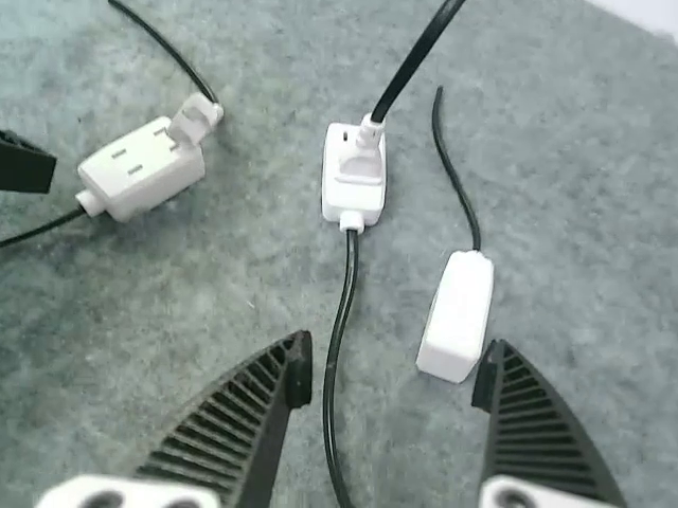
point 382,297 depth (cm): 22.0
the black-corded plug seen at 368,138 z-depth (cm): 20.3
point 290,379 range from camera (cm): 11.6
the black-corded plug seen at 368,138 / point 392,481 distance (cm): 13.7
